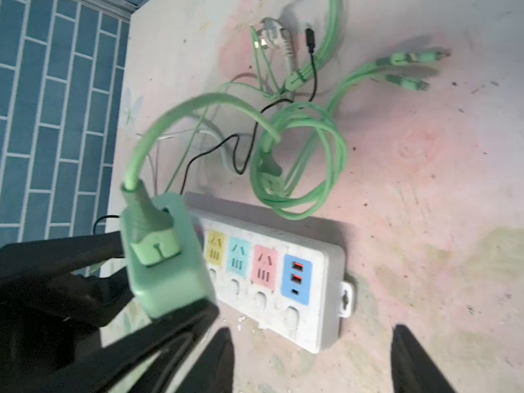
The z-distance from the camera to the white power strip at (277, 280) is 29.4 cm.
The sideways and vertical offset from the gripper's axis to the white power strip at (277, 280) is 2.5 cm to the left and 13.8 cm down.
